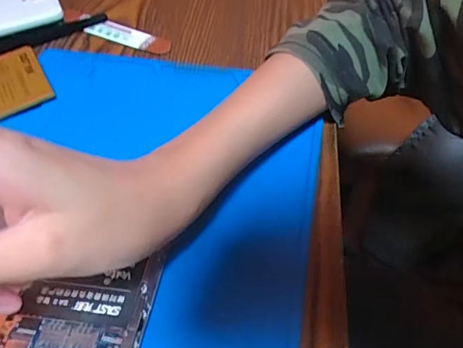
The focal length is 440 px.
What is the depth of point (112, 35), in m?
0.378
